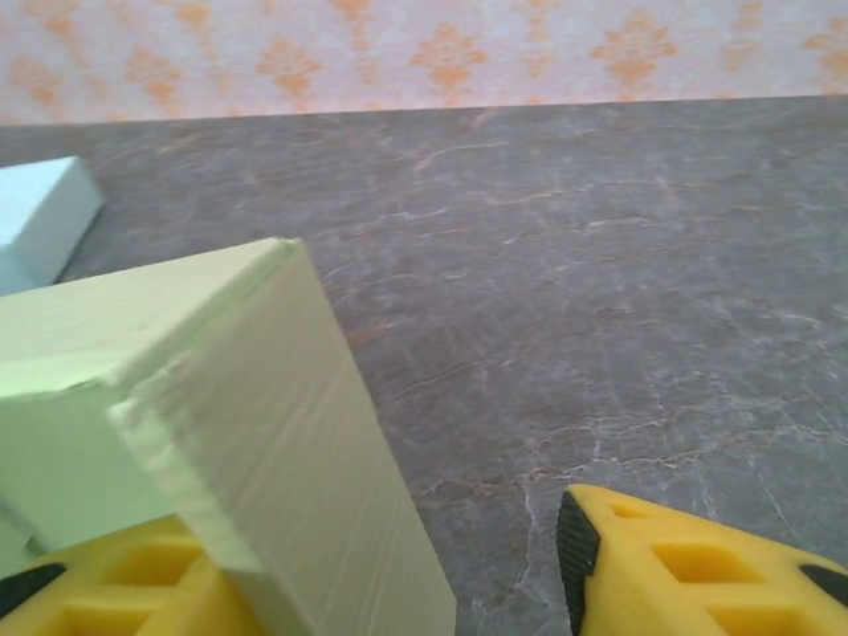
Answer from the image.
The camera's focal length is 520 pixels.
Operator: How far do I shift left or right to line up with the pale blue box blank (inches)? Reply in plain English.
Robot: 10.3 inches left to line up with the pale blue box blank.
Operator: My hand camera: how far up or down to the paper box at pixel column 213, row 358 from my aim (inches)? Reply in plain English.
Robot: 1.5 inches up.
Operator: which way to nudge the arm for the paper box at pixel column 213, row 358, left or right
Reply in plain English.
Robot: left
Operator: How much further along its pointing direction must the tool tip go to reach the level of the pale blue box blank (inches)? Reply in plain English.
Robot: Estimated 11.2 inches.
